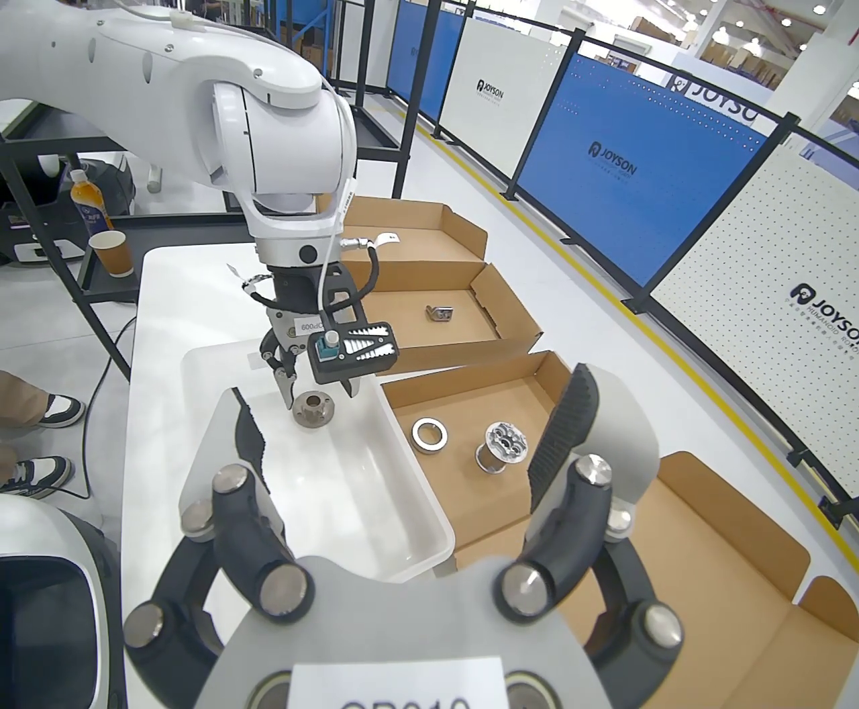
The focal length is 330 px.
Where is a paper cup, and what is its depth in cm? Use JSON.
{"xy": [111, 250], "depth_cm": 58.4}
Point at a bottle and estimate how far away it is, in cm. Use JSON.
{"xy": [90, 195], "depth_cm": 55.4}
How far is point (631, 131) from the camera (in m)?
1.138
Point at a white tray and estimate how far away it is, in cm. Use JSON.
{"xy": [353, 495], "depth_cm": 36.7}
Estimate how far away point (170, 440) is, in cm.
35.6
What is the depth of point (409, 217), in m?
0.674
